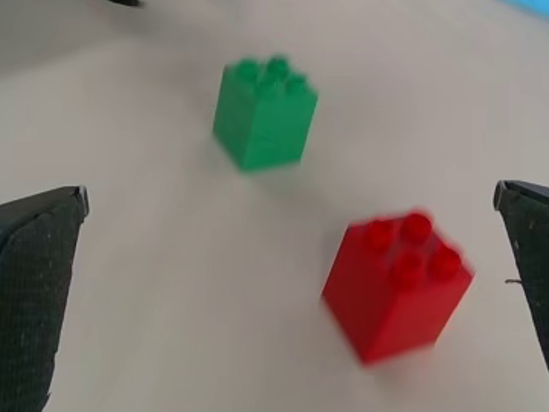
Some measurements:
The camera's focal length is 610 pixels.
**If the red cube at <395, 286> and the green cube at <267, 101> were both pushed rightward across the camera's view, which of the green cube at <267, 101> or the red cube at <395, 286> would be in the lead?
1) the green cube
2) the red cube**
2)

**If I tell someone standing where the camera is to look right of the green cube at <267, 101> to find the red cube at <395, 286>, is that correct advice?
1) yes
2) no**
1)

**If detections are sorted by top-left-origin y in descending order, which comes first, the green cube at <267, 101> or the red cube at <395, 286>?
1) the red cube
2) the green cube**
1)

